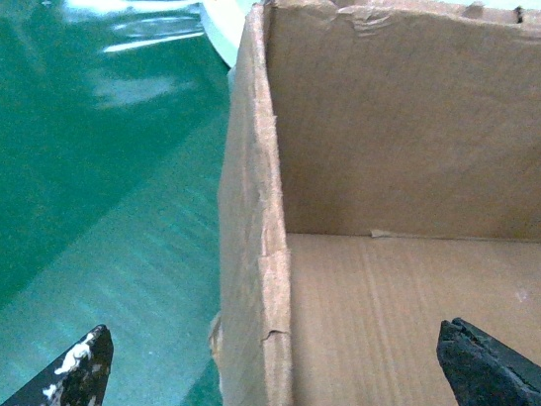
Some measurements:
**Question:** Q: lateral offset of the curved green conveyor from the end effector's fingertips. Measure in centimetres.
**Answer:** left 18.6

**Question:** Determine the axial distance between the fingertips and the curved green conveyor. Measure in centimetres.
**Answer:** 35.7

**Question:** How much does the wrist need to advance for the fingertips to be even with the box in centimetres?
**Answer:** 21.0

